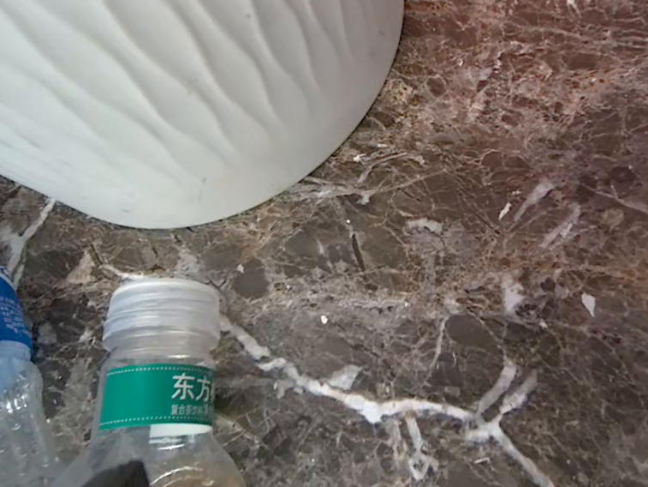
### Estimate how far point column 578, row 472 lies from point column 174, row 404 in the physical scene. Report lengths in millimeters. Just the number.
144

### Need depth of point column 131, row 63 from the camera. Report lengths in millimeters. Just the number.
172

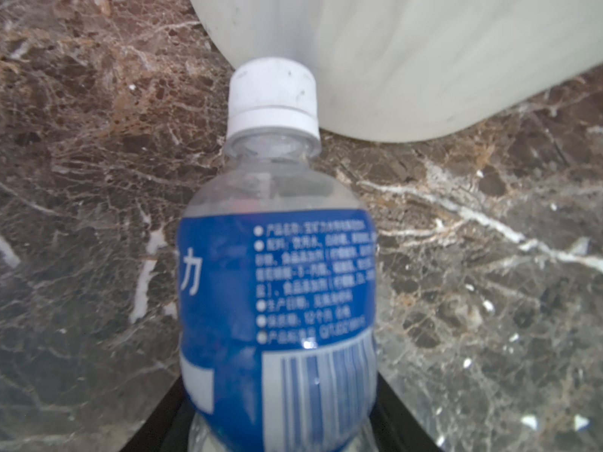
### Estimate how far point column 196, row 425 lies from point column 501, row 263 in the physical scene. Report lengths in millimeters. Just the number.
157

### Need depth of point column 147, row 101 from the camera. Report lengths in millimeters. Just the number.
114

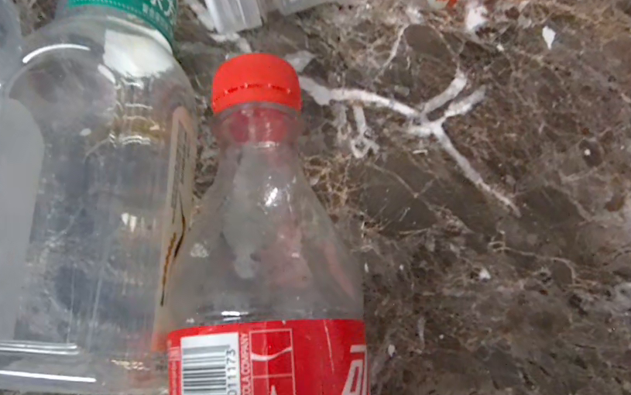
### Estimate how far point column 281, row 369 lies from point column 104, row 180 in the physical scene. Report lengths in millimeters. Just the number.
73

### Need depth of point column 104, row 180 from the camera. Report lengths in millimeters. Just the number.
151

